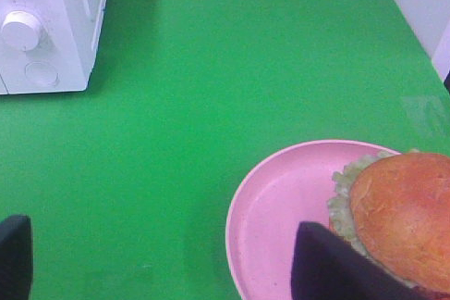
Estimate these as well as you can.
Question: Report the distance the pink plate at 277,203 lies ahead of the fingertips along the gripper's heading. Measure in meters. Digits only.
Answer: 0.264

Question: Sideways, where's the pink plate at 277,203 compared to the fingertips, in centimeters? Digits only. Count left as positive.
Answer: -10.5

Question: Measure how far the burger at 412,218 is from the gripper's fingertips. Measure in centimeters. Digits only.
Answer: 23.5

